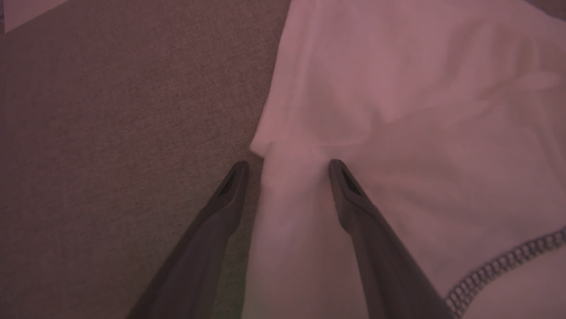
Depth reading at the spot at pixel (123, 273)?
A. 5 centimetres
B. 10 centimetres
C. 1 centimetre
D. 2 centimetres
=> B
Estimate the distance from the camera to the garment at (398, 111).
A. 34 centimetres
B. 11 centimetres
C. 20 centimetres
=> B
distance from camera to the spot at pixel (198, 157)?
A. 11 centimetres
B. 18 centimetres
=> A
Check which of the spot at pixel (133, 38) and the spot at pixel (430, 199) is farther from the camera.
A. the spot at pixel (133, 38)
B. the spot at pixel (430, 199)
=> A
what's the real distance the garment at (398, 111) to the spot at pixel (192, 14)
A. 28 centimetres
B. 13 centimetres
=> B
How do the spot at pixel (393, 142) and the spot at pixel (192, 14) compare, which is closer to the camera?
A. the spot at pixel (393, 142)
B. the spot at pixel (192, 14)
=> A
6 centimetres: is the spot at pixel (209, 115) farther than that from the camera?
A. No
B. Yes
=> B
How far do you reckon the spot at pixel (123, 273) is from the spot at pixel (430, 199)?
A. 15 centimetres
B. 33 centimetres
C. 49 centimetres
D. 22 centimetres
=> A
